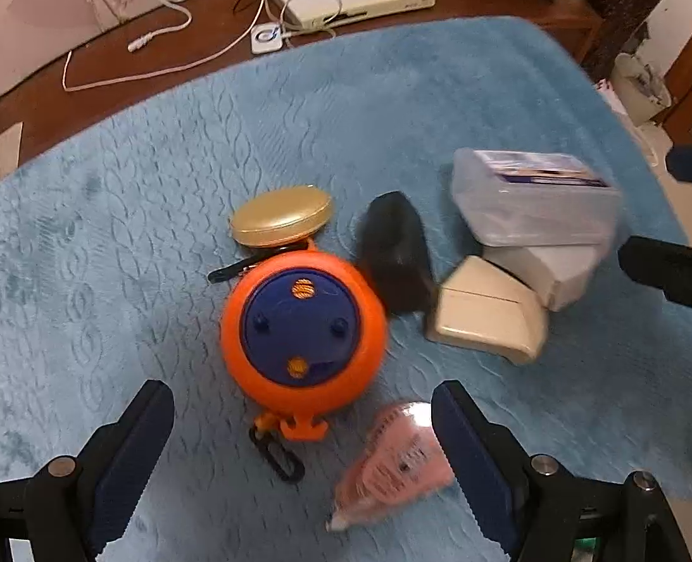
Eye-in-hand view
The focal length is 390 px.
Question: Estimate depth: the spot at pixel (126, 319). Give it in centimeters.
Answer: 19.8 centimetres

Question: depth from camera for the spot at pixel (291, 33)
Give it in centimeters.
Answer: 64.1 centimetres

Question: Can you estimate how far the spot at pixel (557, 333) is from the spot at pixel (291, 33) in centimeters?
Answer: 70.8 centimetres

Question: How far is the spot at pixel (547, 13) from where the picture was taken in centimeters?
Answer: 74.0 centimetres

Question: quick q: the spot at pixel (557, 333) under 10 centimetres from the cam?
Answer: no

